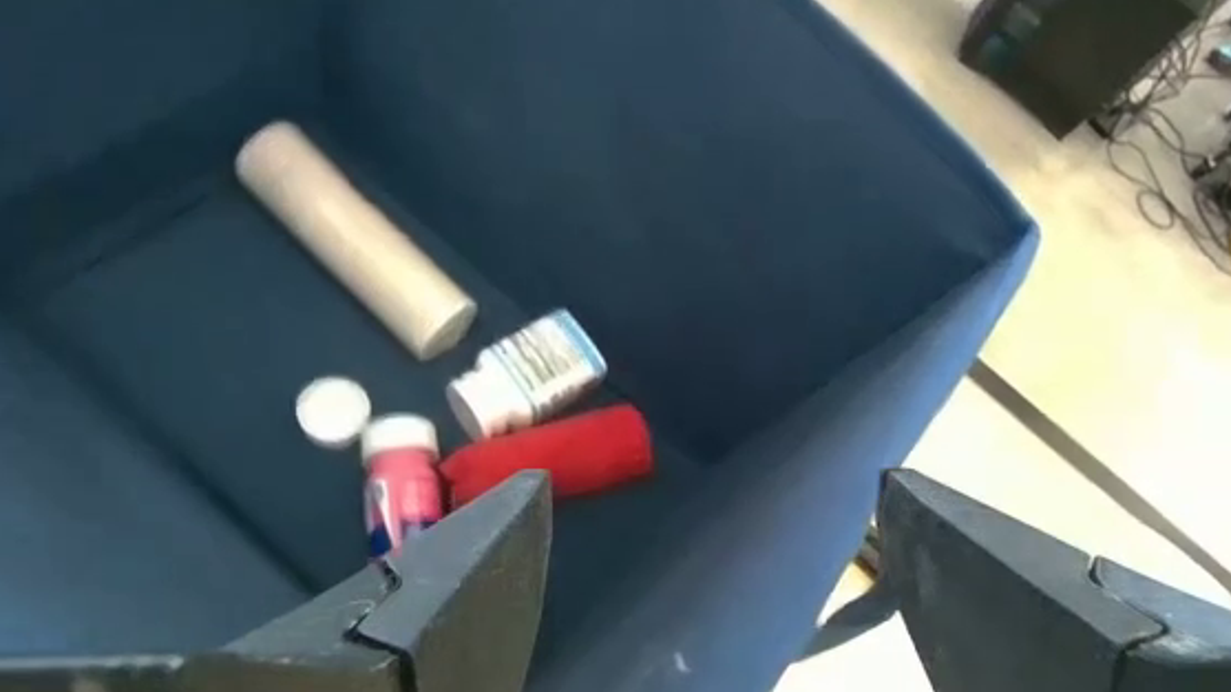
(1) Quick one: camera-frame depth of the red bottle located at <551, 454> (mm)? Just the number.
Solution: 388
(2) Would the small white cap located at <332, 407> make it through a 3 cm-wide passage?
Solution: no
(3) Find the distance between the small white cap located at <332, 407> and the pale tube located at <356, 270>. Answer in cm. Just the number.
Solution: 8.0
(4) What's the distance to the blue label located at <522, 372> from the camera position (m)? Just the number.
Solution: 0.405
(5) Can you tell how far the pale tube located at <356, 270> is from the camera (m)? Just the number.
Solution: 0.403
